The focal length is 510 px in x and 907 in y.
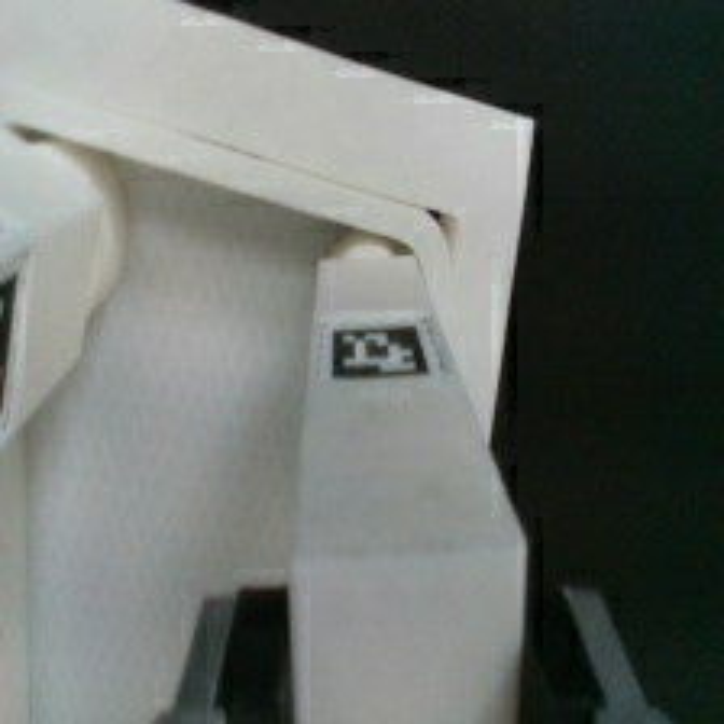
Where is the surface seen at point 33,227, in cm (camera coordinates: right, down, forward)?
(-8.1, -1.8, 12.5)

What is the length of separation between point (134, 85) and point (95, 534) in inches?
4.17

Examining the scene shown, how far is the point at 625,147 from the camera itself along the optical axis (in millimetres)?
186

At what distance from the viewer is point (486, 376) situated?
169 mm

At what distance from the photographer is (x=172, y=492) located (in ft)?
0.654

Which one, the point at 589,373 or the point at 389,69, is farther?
the point at 589,373

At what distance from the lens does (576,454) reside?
0.206 meters

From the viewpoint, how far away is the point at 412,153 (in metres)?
0.156

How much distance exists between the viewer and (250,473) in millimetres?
199

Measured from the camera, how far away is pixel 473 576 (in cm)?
6.6

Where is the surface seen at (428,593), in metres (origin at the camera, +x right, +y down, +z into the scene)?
(0.008, 0.017, 0.066)

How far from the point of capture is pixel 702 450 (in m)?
0.208

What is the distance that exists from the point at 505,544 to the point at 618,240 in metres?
0.153

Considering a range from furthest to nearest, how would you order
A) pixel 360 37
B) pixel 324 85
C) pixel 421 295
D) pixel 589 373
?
pixel 589 373
pixel 360 37
pixel 324 85
pixel 421 295

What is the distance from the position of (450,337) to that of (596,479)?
0.084 m

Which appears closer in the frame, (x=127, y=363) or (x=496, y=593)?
(x=496, y=593)

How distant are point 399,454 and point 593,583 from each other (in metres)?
0.171

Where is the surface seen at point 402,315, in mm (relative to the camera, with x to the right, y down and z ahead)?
(8, -5, 113)

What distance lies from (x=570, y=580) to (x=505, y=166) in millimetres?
111

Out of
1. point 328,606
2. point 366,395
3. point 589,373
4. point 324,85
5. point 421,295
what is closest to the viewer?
point 328,606

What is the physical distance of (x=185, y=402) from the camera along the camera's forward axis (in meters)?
0.194

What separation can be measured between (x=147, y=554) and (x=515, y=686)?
0.567 feet

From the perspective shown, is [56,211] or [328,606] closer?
[328,606]
